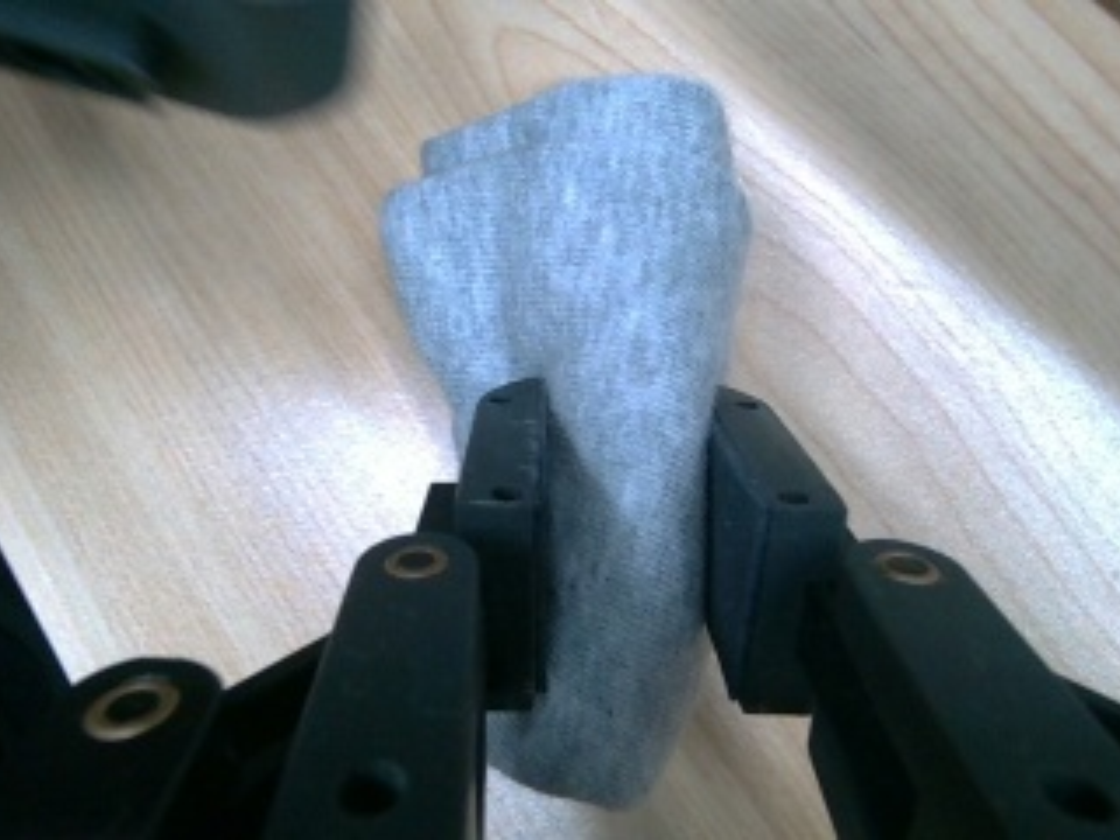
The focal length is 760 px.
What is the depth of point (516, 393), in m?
0.092
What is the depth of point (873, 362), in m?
0.119
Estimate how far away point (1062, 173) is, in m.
0.116
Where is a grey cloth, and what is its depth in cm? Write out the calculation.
Location: (565, 236)
Edges: (539, 101), (671, 742)
Apparent size = sqrt((671 - 539)^2 + (742 - 101)^2) = 654 px
Actual size: about 7.7 cm
Depth = focal length * actual size / apparent size = 760 * 7.7 / 654 = 8.9 cm
